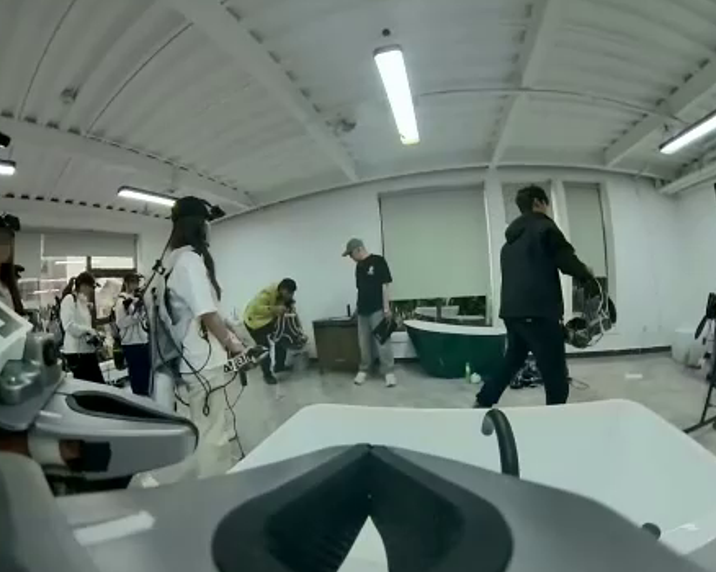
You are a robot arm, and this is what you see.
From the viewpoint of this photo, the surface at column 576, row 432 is 0.65 m away.
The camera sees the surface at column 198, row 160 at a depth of 2.75 m.
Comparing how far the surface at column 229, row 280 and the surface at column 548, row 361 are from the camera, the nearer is the surface at column 548, row 361.
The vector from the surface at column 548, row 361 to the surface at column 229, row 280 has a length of 4.69 m.
